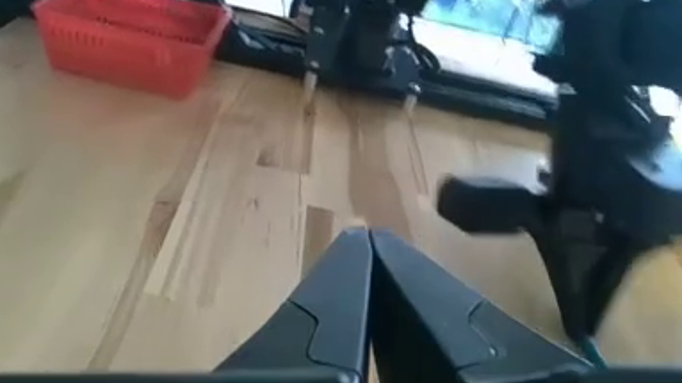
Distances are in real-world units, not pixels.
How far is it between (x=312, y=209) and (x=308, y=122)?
13.0cm

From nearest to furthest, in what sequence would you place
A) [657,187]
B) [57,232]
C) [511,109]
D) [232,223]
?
[657,187] < [57,232] < [232,223] < [511,109]

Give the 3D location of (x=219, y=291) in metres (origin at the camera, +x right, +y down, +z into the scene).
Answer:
(-0.070, 0.057, 0.333)

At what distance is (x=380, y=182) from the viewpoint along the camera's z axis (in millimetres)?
472

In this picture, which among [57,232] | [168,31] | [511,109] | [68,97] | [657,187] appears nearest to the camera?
[657,187]

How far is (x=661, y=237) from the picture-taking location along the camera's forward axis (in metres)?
0.304

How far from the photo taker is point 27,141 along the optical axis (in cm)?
39.9

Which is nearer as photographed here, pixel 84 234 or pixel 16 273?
pixel 16 273

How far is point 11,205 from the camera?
34.4cm

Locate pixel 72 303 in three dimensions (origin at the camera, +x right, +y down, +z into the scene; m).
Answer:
(-0.141, 0.059, 0.300)

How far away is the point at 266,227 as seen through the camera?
1.279 feet

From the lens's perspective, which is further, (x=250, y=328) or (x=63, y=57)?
(x=63, y=57)

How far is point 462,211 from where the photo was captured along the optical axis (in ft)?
1.183

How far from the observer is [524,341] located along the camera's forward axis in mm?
66

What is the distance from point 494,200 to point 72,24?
1.181 ft

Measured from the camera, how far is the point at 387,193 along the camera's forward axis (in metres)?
0.462

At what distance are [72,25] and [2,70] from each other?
0.236 ft

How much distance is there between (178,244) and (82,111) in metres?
0.170

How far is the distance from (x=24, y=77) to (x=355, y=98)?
12.04 inches

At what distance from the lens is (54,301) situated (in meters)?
0.297

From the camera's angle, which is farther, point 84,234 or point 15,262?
point 84,234

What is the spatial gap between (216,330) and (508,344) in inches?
10.45

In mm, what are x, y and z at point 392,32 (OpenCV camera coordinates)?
(53, -165, 593)
